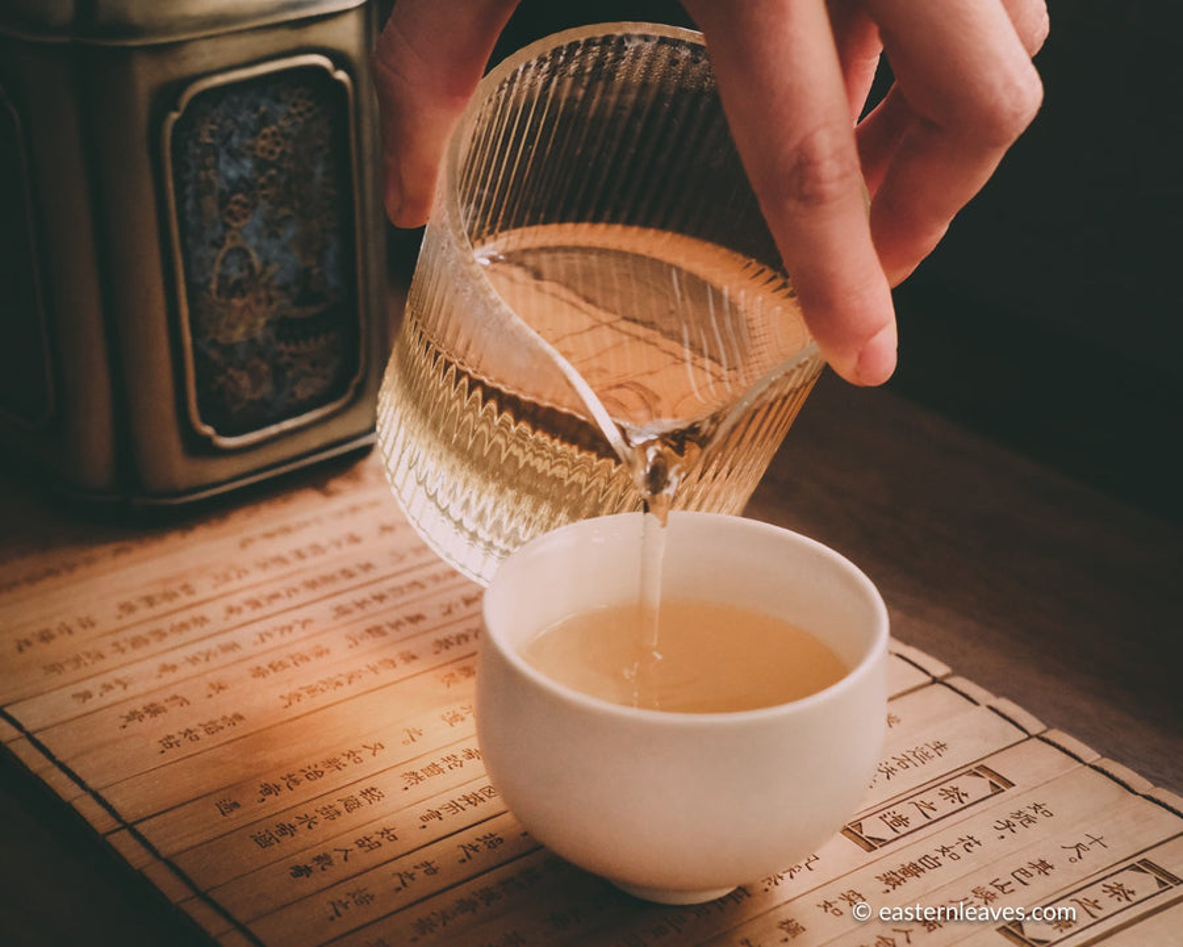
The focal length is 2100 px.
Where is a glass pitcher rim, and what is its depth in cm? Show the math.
Location: (476, 268)
Edge pixels: (504, 59), (626, 462)
Size in pixels = √((626 - 504)² + (462 - 59)²) = 421 px
Physical size ≈ 7.6 cm
Distance from the camera = focal length · physical size / size in pixels = 2100 · 7.6 / 421 = 37.9 cm
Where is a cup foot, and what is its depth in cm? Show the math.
Location: (674, 893)
Edge pixels: (613, 883), (732, 891)
Size in pixels = √((732 - 613)² + (891 - 883)²) = 119 px
Physical size ≈ 2.1 cm
Distance from the camera = focal length · physical size / size in pixels = 2100 · 2.1 / 119 = 37.1 cm
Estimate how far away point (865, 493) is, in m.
0.517
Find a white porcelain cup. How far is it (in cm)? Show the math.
Location: (681, 760)
Edge pixels: (476, 709), (882, 713)
Size in pixels = √((882 - 476)² + (713 - 709)²) = 406 px
Physical size ≈ 6.6 cm
Distance from the camera = focal length · physical size / size in pixels = 2100 · 6.6 / 406 = 34.1 cm
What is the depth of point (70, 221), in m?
0.449
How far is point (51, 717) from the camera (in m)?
0.412
